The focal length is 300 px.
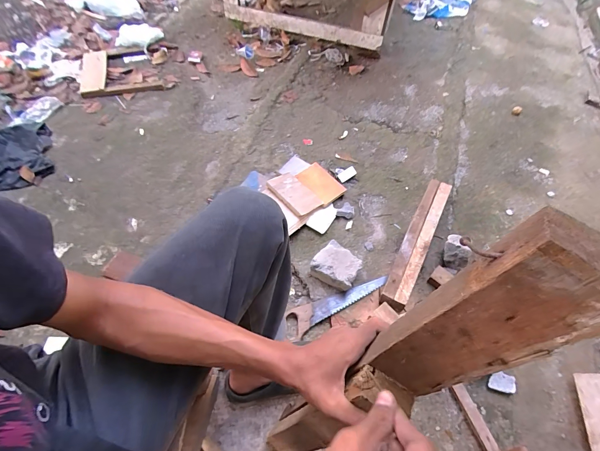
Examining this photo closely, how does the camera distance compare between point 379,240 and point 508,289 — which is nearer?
point 508,289

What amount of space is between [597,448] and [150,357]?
966 mm

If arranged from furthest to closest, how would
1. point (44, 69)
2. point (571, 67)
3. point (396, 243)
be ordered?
1. point (571, 67)
2. point (44, 69)
3. point (396, 243)

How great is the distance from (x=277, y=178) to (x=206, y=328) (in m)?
0.77

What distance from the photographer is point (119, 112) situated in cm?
130.0

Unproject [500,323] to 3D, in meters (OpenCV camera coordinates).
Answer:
(0.126, 0.062, 0.187)

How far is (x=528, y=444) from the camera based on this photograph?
2.286 feet

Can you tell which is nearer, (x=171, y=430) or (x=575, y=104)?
(x=171, y=430)

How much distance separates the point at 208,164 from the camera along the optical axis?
115.9cm

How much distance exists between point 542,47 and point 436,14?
718mm

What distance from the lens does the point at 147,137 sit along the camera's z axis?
1202 mm

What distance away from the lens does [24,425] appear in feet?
0.85

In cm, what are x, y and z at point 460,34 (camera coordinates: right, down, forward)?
(105.1, -124.4, 192.6)

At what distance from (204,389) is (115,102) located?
1.28 metres

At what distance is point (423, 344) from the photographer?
0.797ft

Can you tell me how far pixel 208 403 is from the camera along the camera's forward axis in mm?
653

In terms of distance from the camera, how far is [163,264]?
41.0 centimetres

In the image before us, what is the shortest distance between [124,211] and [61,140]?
0.49 m

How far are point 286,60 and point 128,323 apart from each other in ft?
5.51

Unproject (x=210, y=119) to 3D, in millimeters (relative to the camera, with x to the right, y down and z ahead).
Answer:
(-397, -472, 1327)

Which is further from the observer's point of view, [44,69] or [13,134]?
[44,69]

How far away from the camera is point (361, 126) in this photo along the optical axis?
1.35 metres

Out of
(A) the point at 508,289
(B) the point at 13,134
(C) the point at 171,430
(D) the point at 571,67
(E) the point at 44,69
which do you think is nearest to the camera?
(A) the point at 508,289
